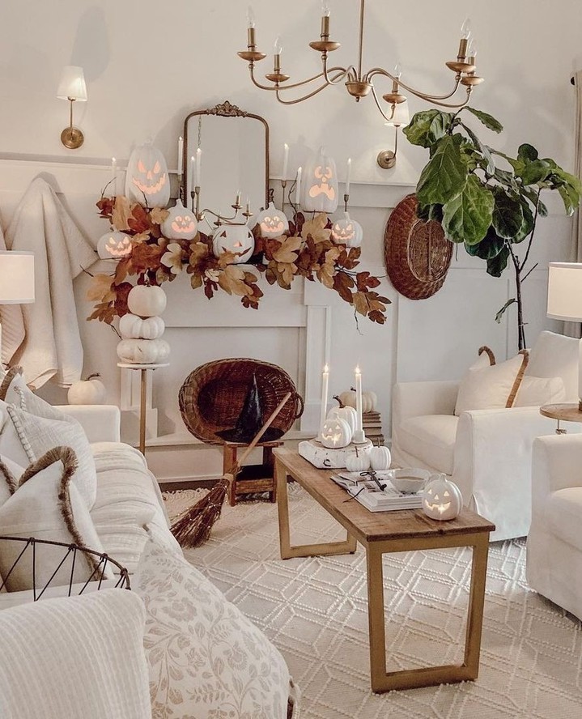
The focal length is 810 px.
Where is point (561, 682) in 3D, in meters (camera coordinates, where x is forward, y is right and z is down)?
(2.41, 0.80, 0.96)

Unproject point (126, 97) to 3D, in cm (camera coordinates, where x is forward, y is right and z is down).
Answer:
(432, -87, -139)

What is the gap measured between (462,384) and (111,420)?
5.85 ft

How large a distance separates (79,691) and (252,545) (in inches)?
107

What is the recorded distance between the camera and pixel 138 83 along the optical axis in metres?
4.33

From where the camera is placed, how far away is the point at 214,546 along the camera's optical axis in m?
3.55

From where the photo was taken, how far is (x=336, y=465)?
3.01 metres

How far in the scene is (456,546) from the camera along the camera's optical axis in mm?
2387

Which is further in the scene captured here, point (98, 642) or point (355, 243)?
point (355, 243)

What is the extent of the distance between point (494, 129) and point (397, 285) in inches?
39.9

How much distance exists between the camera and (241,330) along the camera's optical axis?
15.1 feet

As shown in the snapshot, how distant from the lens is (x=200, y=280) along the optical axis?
13.4 ft

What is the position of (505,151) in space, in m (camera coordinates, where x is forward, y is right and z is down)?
(4.91, 1.30, -1.26)

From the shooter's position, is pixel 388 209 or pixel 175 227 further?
pixel 388 209

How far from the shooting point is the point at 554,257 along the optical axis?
5.11 m

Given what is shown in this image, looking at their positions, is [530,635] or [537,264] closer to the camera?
[530,635]

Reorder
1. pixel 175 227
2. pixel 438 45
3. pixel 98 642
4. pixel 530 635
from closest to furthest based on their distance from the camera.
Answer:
pixel 98 642 < pixel 530 635 < pixel 175 227 < pixel 438 45

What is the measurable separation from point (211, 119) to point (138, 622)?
12.5ft

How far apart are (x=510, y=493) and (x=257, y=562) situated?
3.69 feet

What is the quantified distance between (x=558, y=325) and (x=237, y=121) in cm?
239

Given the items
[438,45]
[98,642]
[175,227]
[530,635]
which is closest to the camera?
[98,642]

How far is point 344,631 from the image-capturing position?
2.75m

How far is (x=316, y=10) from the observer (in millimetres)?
4582
